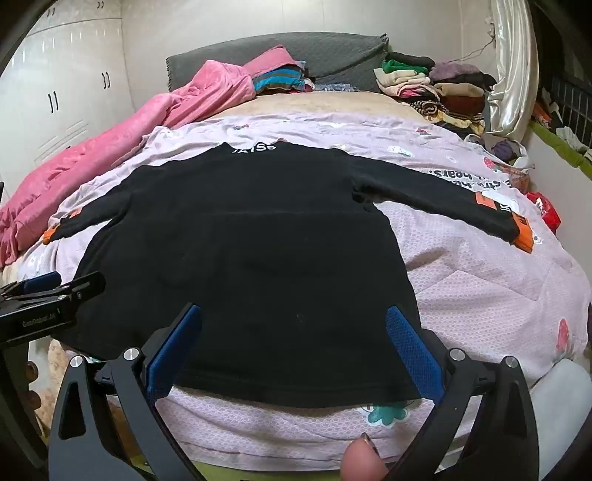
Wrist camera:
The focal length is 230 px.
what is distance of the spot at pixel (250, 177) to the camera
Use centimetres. 34.9
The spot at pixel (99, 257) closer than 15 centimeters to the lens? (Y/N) N
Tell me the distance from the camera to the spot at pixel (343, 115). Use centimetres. 65.4
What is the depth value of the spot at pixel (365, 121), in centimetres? 63.9
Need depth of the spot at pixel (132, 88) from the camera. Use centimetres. 179.0
